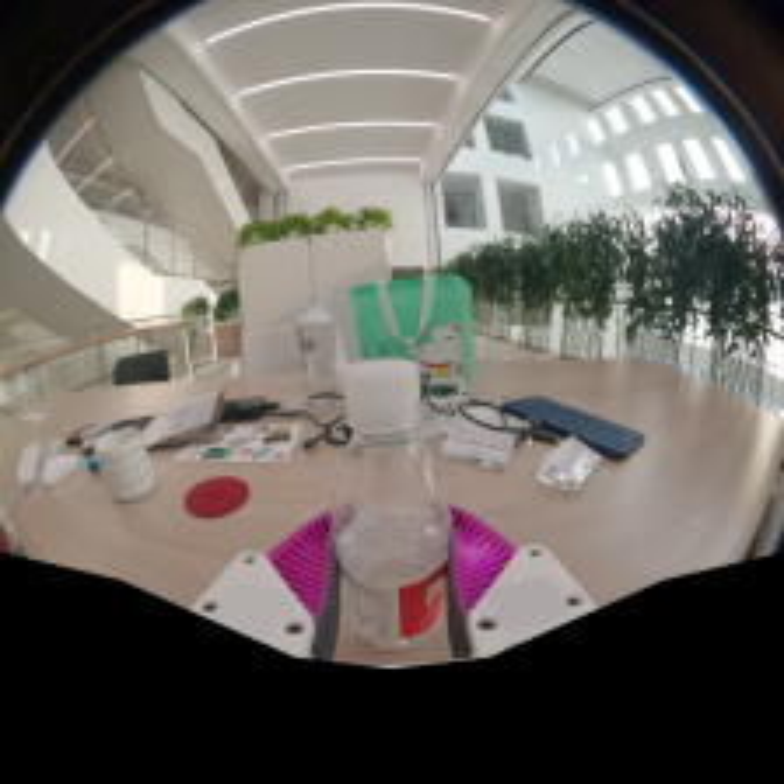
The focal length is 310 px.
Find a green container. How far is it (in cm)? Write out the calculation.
Position in the image: (446, 348)
Opposite edges: (358, 332), (470, 332)
Span in the image = 470 - 358 = 112 px
Real span ≈ 24.5 cm
Distance = focal length · real span / span in the image = 310 · 24.5 / 112 = 67.8 cm
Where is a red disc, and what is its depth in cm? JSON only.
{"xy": [218, 495], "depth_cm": 30.9}
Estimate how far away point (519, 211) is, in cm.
565.0
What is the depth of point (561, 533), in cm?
23.1
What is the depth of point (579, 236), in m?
2.306
